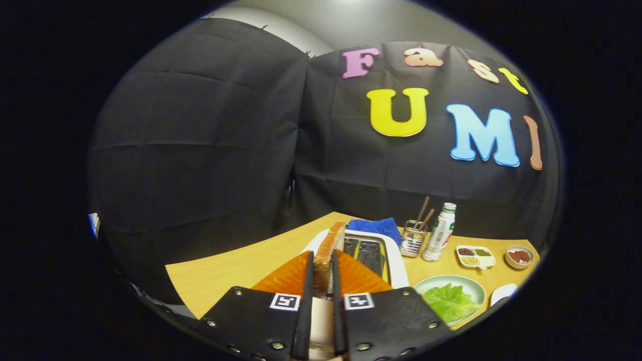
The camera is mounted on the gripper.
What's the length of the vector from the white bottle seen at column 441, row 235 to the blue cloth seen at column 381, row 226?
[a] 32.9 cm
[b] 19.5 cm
b
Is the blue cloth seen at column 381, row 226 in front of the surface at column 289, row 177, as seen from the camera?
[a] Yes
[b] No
a
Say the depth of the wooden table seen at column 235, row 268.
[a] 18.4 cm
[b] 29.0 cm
b
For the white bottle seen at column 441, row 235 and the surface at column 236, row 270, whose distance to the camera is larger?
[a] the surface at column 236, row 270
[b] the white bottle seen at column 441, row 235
b
